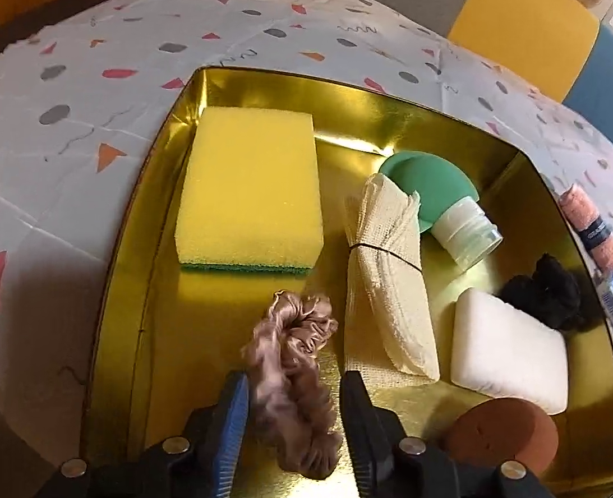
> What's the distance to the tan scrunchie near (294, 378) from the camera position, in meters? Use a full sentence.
Looking through the camera, the tan scrunchie near (294, 378) is about 0.129 m away.
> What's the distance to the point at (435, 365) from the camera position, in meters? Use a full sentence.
Looking through the camera, the point at (435, 365) is about 0.137 m away.
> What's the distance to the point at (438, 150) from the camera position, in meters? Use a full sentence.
Looking through the camera, the point at (438, 150) is about 0.264 m away.
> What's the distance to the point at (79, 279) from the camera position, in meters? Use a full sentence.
Looking through the camera, the point at (79, 279) is about 0.150 m away.
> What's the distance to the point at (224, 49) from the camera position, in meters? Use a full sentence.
Looking through the camera, the point at (224, 49) is about 0.326 m away.
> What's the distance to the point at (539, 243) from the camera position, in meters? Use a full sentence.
Looking through the camera, the point at (539, 243) is about 0.233 m away.
